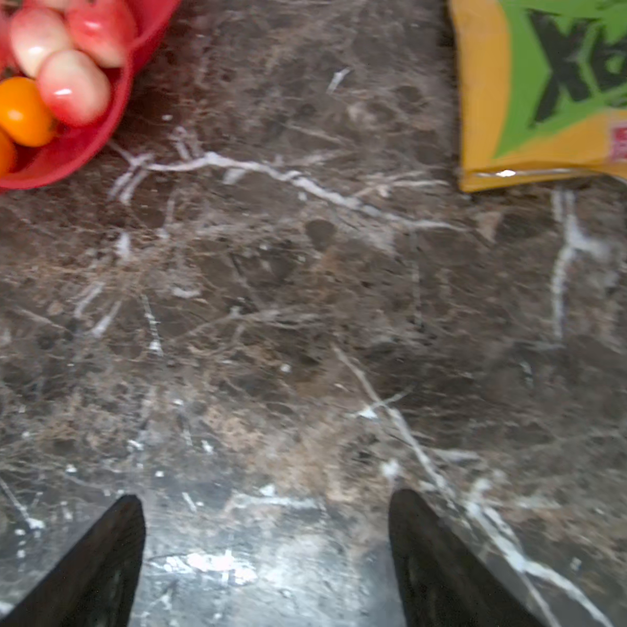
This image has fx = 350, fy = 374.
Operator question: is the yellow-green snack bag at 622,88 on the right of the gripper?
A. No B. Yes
B
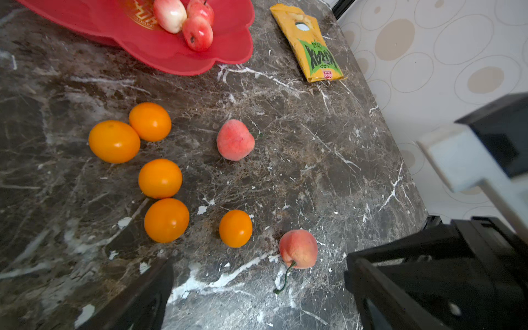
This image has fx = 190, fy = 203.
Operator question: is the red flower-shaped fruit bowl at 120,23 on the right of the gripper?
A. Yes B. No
B
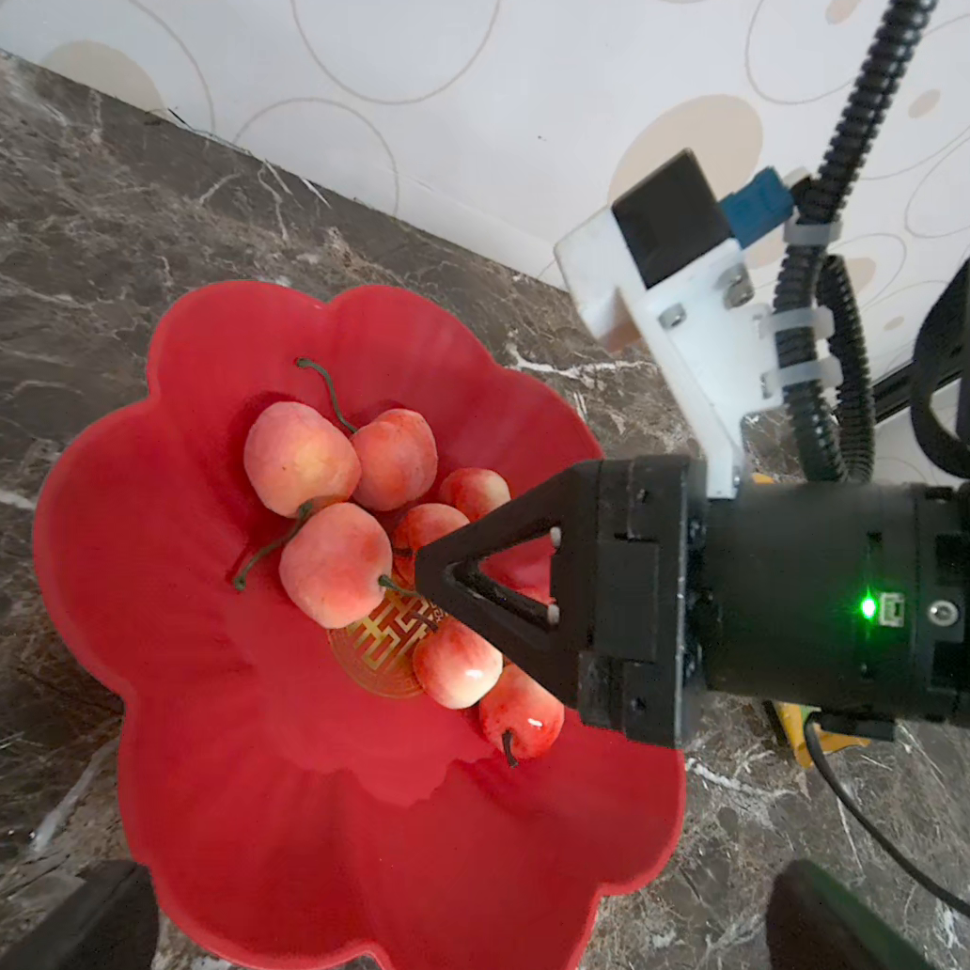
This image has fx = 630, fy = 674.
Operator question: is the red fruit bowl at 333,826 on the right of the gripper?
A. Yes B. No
B
